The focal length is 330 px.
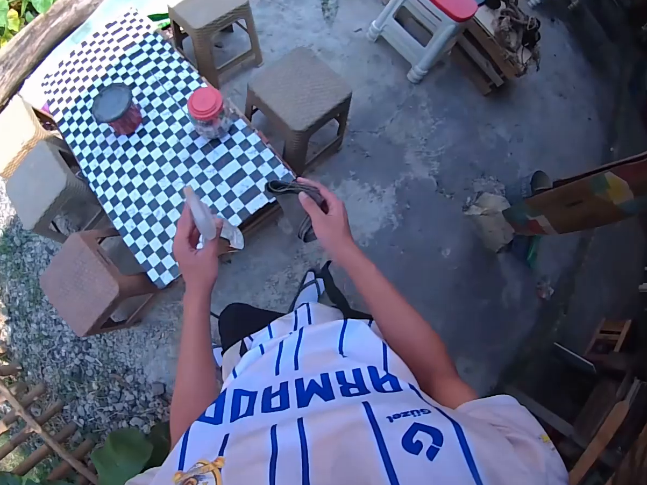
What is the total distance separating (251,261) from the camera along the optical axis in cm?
150.1

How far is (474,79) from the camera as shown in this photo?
1.71 meters

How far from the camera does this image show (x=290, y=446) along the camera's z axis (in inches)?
10.11

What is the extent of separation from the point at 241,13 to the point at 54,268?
1247 millimetres

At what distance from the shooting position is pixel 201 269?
19.74 inches

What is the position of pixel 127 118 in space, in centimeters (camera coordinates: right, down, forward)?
(-72.5, -46.1, 101.2)

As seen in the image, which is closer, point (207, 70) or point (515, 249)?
point (207, 70)

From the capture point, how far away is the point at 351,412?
0.29 metres

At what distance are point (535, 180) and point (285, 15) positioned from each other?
1672 millimetres

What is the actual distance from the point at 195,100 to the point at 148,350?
3.728ft

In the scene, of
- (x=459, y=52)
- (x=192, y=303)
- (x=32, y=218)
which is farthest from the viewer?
(x=459, y=52)

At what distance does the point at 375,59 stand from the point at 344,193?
81.7cm

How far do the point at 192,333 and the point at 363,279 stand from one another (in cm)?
28.3

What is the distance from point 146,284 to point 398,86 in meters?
1.58

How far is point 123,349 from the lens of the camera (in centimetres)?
130.7

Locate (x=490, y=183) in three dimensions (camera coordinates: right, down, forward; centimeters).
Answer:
(99.5, -32.6, 176.0)

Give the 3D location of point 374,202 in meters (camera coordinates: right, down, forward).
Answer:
(0.247, -0.189, 1.584)

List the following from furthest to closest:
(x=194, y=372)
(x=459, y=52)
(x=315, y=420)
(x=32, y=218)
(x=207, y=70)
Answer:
(x=459, y=52) → (x=207, y=70) → (x=32, y=218) → (x=194, y=372) → (x=315, y=420)

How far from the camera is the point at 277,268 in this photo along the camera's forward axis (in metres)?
1.51

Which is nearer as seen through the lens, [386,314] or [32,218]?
[386,314]

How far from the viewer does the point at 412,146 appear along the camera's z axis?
5.419 ft

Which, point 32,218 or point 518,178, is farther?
point 518,178

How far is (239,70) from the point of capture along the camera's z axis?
4.900 feet
